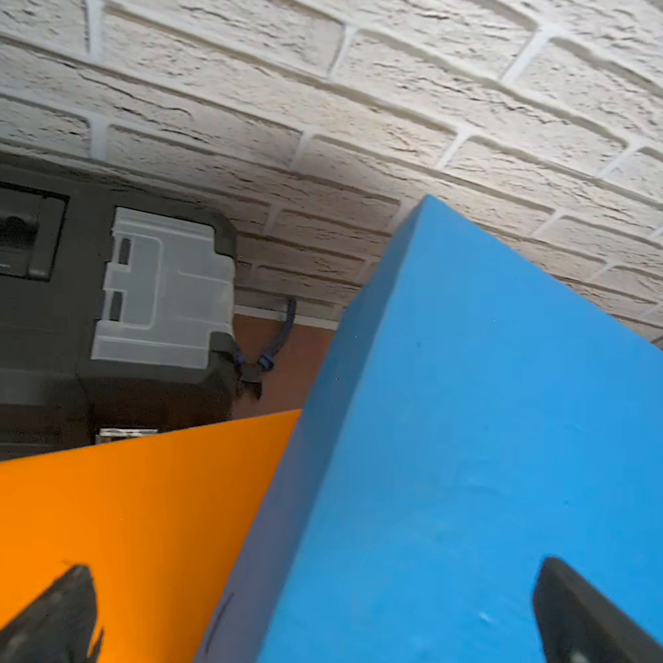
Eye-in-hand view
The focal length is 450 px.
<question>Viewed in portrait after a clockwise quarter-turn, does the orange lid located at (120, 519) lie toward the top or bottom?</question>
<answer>Top</answer>
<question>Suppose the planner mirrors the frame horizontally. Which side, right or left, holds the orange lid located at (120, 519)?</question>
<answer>Right</answer>
